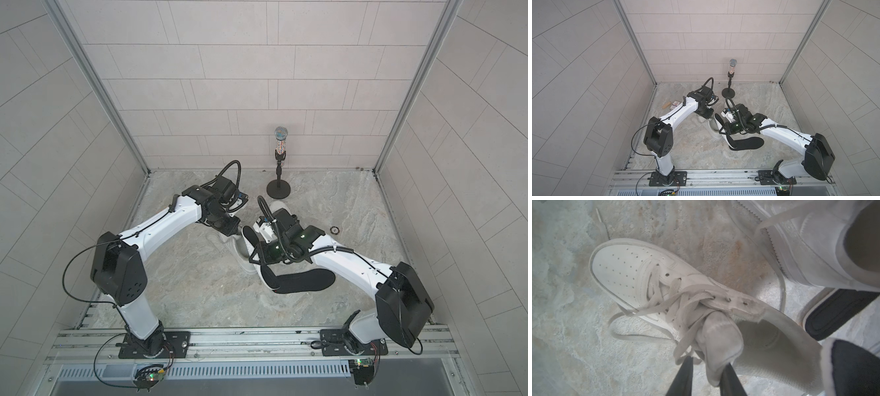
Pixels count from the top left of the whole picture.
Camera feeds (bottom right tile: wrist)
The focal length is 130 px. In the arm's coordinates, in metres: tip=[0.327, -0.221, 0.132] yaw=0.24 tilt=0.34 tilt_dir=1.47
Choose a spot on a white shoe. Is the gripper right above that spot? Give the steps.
White shoe: pixel (623, 266)
Going straight down, the gripper lands at: (706, 359)
Offset right in the picture ≈ -0.090 m
Offset up in the picture ≈ 0.065 m
Picture right, in the arm's axes = (cos(yaw), sin(yaw)) = (cos(0.24), sin(0.24)) = (0.971, 0.238)
Picture up, in the arm's axes = (-sin(yaw), cos(yaw)) = (-0.238, 0.971)
Move = offset right · picture right + offset up · picture up = -0.090 · (0.971, 0.238) + 0.065 · (-0.238, 0.971) = (-0.103, 0.042) m
New position = tip + move = (0.327, -0.221) + (-0.103, 0.042) = (0.224, -0.179) m
Distance to move = √((-0.103)² + 0.042²) = 0.111 m
Lined up (within 0.02 m)? 0.111 ≥ 0.02, so no
